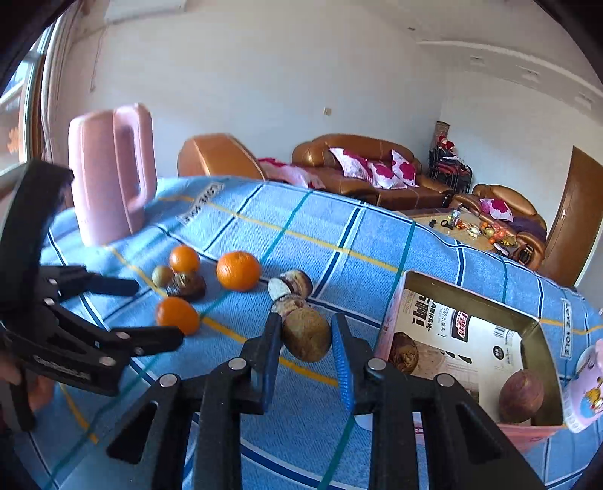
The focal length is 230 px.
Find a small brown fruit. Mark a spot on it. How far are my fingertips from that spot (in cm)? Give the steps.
Where the fingertips would meet: pixel (305, 323), depth ≈ 12.9 cm
Small brown fruit: pixel (306, 332), depth ≈ 11.1 cm
Forward = object depth - fingertip depth = 11.1 - 12.9 = -1.8 cm
Right of the fingertips ≈ 0.0 cm
Down from the fingertips ≈ -0.1 cm
Distance = √(forward² + right² + down²) = √((-1.8)² + 0.0² + (-0.1)²) = 1.8 cm
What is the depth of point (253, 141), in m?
2.082
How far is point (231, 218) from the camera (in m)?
0.318
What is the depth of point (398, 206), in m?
2.166
